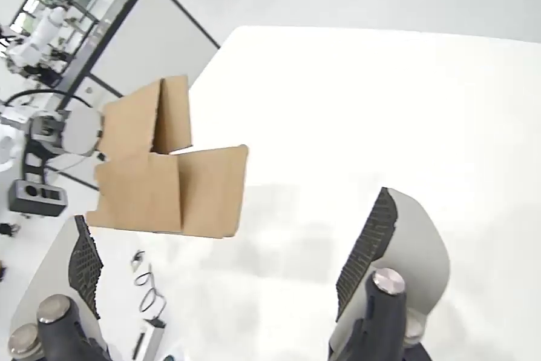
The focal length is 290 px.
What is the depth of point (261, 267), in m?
0.415
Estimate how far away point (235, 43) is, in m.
0.766
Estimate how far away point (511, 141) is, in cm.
26.9
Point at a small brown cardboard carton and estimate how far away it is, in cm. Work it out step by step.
Location: (147, 190)
Edge pixels: (162, 232), (179, 76)
Size in pixels = sqrt((179 - 162)^2 + (232 - 76)^2) = 157 px
Physical size ≈ 15.7 cm
Distance from the camera = focal length * physical size / size in pixels = 290 * 15.7 / 157 = 29.0 cm
